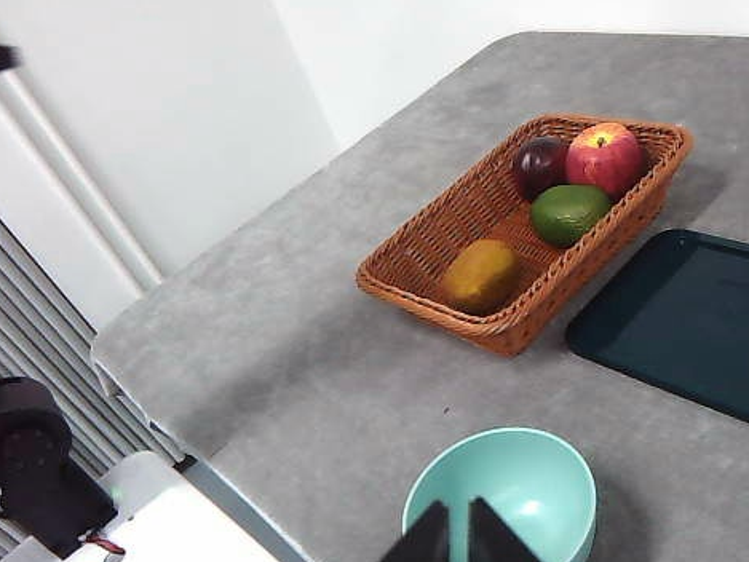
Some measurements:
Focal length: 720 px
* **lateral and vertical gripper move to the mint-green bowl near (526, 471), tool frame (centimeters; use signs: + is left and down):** -4.7, 17.6
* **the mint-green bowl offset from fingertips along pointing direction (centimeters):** 31.2
